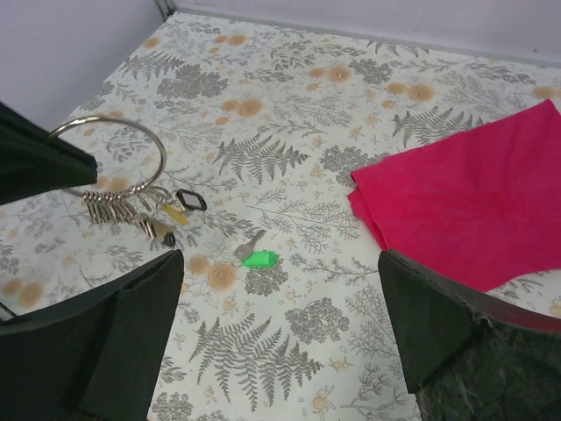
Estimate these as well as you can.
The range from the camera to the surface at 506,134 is 46 cm.
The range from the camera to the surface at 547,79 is 52 cm.
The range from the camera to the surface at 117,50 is 81 cm.
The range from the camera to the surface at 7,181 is 22 cm.
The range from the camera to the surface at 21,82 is 67 cm.
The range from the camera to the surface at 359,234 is 45 cm.
